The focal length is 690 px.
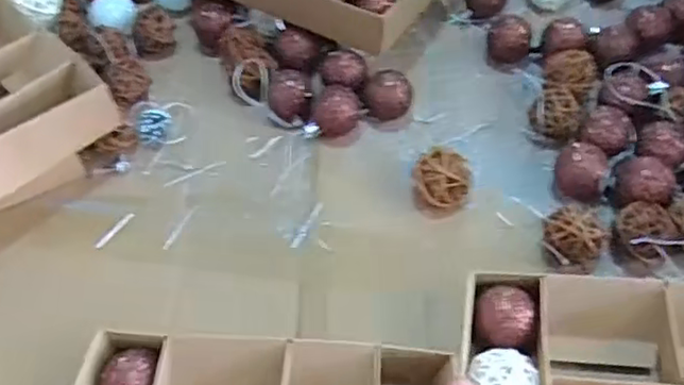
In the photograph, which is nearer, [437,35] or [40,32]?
[40,32]

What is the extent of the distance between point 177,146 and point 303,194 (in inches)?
4.39

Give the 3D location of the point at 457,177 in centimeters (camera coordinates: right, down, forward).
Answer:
(7.8, -1.0, 46.3)

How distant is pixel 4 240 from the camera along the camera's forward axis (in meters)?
0.492

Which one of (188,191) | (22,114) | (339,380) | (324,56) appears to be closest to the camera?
(339,380)

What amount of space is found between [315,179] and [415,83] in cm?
12.5

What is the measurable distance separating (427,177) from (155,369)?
0.212 m

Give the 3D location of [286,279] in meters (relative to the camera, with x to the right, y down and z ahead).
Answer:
(-0.037, 0.058, 0.459)

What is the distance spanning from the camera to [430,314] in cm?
43.6

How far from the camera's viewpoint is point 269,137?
0.529m

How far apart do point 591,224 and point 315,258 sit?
0.179m

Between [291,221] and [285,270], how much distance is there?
0.038 metres

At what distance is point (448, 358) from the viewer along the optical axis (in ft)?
1.245

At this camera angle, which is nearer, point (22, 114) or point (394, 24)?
point (22, 114)

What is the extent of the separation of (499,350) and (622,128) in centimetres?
20.3

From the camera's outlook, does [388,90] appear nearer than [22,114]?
No

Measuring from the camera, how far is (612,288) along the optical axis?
408mm

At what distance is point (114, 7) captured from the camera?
1.985ft

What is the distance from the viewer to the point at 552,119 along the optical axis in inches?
19.58

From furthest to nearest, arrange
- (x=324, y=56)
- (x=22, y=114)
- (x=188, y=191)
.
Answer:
(x=324, y=56) → (x=188, y=191) → (x=22, y=114)

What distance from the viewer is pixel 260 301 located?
449 millimetres

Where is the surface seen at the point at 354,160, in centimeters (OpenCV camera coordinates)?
(0.9, -2.4, 51.1)

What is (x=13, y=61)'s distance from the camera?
0.489 meters
